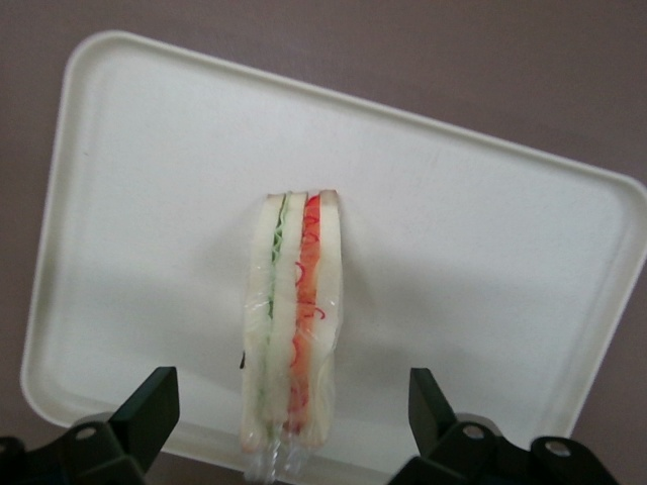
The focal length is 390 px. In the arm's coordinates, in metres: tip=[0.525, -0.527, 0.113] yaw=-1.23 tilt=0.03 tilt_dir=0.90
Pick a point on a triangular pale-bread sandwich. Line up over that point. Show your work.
Triangular pale-bread sandwich: at (290, 323)
Going straight down, the gripper lands at: (302, 345)
Offset right in the image ~ -0.006 m
Offset up in the image ~ 0.009 m
Image right, in the arm's axes = (cos(yaw), sin(yaw)) = (cos(-1.23), sin(-1.23)) = (0.334, -0.942)
Image up, in the arm's axes = (-sin(yaw), cos(yaw)) = (0.942, 0.334)
Move = offset right * image right + offset up * image up = -0.006 * (0.334, -0.942) + 0.009 * (0.942, 0.334) = (0.006, 0.009) m
Target = tip + move = (0.525, -0.527) + (0.006, 0.009) = (0.531, -0.518) m
Length of the move = sqrt(0.006**2 + 0.009**2) = 0.011 m
Lined up before moving (within 0.02 m)? 0.011 < 0.02, so yes
